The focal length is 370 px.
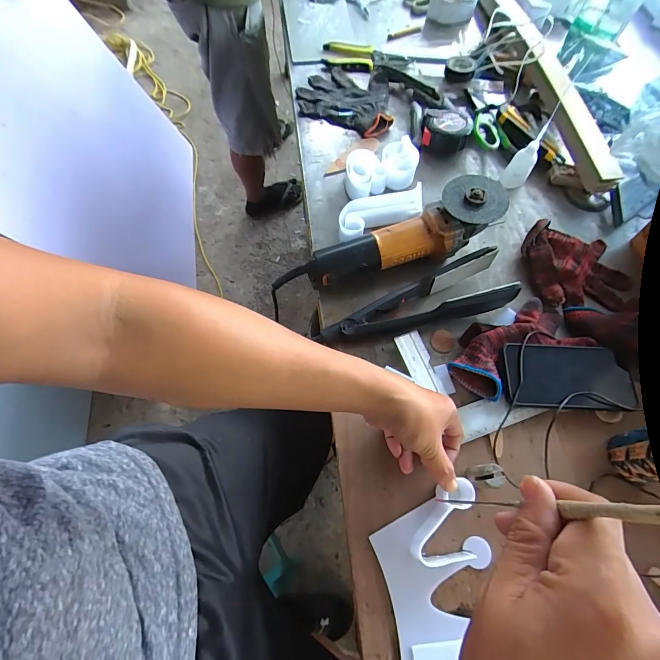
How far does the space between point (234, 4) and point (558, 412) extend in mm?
927

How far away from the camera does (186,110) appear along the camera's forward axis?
1689 millimetres

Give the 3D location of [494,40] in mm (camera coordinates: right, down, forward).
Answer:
(337, -592, 766)

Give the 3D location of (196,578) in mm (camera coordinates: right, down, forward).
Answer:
(-125, 233, 351)

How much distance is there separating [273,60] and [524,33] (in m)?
1.344

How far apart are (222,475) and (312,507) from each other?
2.560 feet

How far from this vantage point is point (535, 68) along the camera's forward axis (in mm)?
728

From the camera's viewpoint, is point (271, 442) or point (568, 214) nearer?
point (271, 442)

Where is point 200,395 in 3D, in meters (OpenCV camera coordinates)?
(-0.098, 0.049, 0.283)

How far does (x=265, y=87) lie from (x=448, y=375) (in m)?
0.850

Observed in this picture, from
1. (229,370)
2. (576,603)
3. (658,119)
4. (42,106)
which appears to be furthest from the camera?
(42,106)

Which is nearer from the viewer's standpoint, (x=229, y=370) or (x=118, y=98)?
(x=229, y=370)

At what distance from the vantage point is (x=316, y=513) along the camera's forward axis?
3.655 feet

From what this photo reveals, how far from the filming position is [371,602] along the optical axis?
391 millimetres

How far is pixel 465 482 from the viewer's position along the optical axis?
0.402 meters

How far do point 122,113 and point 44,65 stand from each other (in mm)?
209

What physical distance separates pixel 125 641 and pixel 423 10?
120.4 cm

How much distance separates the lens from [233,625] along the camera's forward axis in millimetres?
357

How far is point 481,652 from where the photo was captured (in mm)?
160

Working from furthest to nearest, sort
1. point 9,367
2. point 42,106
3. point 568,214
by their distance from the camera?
point 42,106 → point 568,214 → point 9,367

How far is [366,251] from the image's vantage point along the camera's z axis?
524 millimetres

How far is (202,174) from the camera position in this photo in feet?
5.303

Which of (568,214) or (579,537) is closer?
(579,537)
